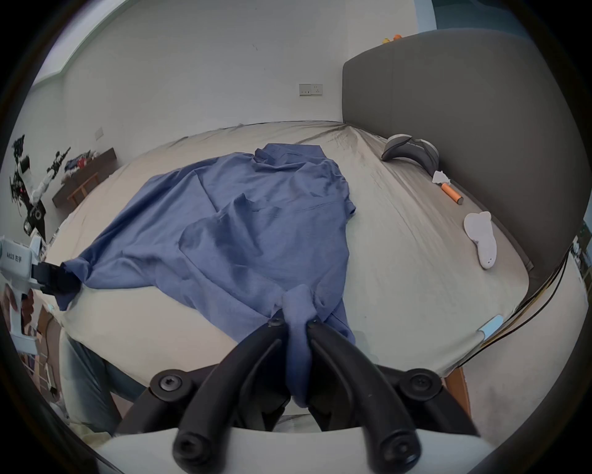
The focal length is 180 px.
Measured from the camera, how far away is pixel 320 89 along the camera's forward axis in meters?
1.01

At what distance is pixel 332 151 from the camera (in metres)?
0.50

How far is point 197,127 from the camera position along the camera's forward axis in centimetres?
111.1

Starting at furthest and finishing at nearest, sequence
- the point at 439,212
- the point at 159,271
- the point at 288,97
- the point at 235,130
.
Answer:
the point at 288,97 > the point at 235,130 > the point at 439,212 > the point at 159,271

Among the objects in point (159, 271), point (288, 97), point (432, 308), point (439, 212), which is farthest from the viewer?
point (288, 97)

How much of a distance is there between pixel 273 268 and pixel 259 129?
1001mm

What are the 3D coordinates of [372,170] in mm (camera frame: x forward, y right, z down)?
(376, 183, -160)

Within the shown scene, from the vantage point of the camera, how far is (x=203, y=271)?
6.79 inches

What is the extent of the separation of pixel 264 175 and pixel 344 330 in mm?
327

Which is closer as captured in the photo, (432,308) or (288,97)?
(432,308)

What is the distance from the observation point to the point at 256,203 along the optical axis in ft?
0.88

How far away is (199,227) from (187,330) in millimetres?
129

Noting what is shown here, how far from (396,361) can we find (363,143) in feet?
2.18

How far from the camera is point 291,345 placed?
82 mm

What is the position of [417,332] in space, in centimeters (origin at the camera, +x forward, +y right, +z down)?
(12.6, 11.8, 9.2)

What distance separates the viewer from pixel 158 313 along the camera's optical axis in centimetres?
14.9

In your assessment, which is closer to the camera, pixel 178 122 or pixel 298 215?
pixel 298 215

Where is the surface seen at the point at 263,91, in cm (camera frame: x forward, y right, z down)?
(99.5, -24.6, -108.8)

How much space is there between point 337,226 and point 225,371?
0.20m

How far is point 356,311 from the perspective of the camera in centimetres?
15.1

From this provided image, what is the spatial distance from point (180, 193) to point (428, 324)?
480 mm

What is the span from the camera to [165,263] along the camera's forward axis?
0.19 meters
